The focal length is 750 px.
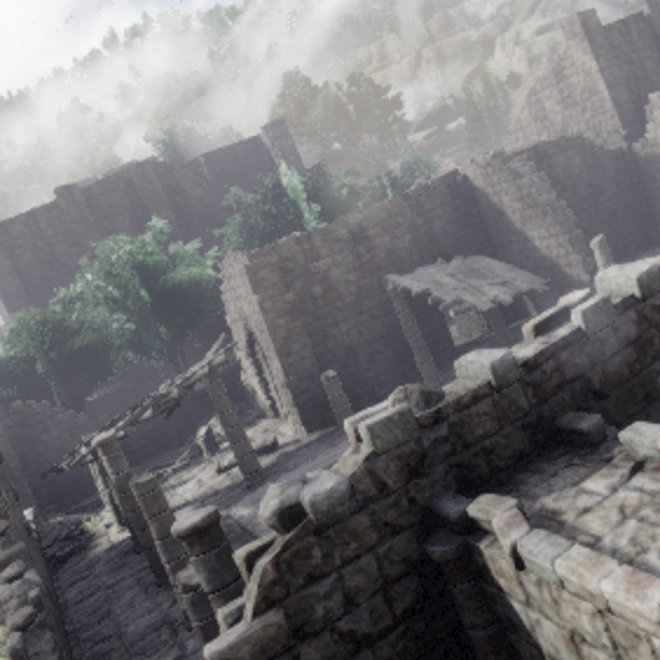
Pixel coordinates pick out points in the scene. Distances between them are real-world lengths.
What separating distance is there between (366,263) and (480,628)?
2243 centimetres

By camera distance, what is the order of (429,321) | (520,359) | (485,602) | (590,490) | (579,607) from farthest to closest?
(429,321) → (520,359) → (485,602) → (590,490) → (579,607)

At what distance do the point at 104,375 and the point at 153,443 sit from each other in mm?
5266

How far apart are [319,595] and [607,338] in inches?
174

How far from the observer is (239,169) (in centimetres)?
5883

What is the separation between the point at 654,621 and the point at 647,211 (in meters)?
33.4

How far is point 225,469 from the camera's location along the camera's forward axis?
28.3 meters

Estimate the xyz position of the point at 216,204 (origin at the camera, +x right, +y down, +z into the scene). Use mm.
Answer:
(-7050, -8233, 49441)

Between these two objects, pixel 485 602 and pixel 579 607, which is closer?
pixel 579 607

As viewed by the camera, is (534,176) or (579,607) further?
(534,176)

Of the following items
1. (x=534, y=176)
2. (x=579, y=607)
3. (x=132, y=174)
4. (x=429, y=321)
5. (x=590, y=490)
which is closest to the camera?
(x=579, y=607)

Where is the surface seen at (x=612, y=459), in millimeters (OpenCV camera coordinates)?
(2927, 1338, 7557)

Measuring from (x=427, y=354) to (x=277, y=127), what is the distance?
32356 mm

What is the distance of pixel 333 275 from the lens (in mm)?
28859

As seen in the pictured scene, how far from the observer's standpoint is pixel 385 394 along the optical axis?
29.4 metres

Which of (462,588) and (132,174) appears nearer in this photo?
(462,588)

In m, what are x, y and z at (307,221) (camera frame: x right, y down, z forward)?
(-1.04, -5.94, 40.44)

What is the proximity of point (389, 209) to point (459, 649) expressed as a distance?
23.3m

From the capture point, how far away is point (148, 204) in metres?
48.1

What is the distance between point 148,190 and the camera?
47962mm

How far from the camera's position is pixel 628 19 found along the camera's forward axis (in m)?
35.0

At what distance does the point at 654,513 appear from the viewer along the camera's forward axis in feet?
20.6

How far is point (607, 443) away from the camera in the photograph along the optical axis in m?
7.97
